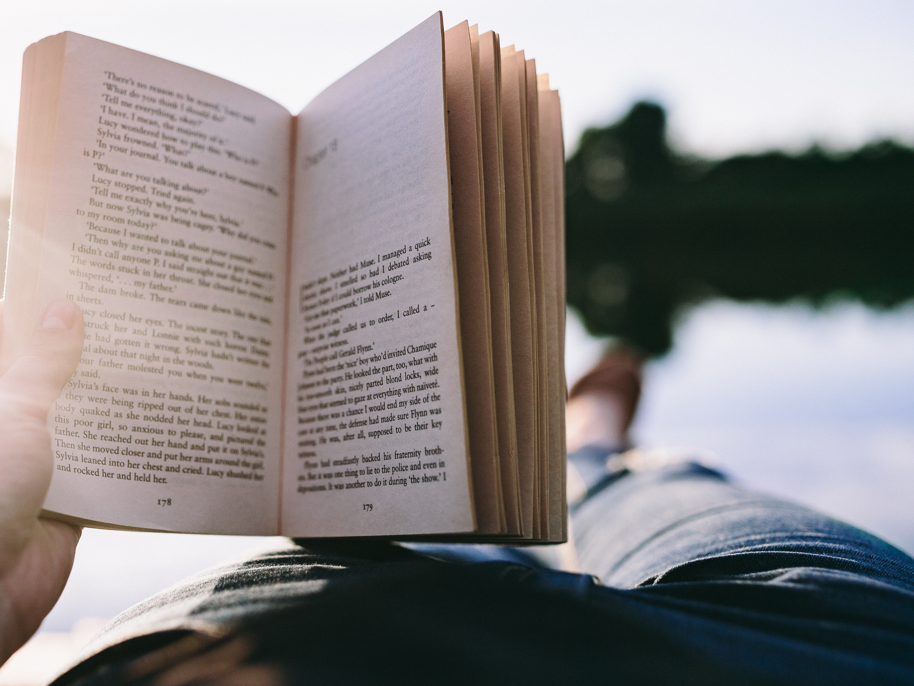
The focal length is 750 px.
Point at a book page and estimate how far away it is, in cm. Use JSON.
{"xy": [374, 306], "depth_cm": 26.0}
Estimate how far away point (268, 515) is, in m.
0.281
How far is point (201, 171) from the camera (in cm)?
28.5
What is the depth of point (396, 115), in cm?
26.5
